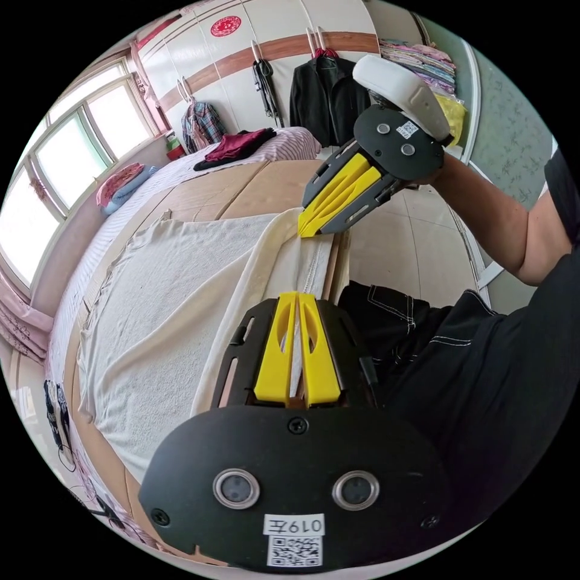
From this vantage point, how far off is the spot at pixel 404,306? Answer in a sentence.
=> The camera is separated from the spot at pixel 404,306 by 0.256 m.
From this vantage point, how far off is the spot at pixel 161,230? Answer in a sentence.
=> The camera is separated from the spot at pixel 161,230 by 0.414 m.
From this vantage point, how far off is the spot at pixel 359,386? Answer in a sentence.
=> The camera is separated from the spot at pixel 359,386 by 0.063 m.
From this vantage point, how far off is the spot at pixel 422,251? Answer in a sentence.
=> The camera is separated from the spot at pixel 422,251 by 1.125 m.
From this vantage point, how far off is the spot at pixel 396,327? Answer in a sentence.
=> The camera is separated from the spot at pixel 396,327 by 0.229 m.
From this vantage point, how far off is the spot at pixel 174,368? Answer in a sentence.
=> The camera is separated from the spot at pixel 174,368 by 0.220 m.
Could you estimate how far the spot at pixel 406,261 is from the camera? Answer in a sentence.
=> From the look of it, the spot at pixel 406,261 is 1.105 m from the camera.
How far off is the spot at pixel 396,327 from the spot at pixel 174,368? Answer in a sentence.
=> Measured point to point, the spot at pixel 174,368 and the spot at pixel 396,327 are 0.354 m apart.
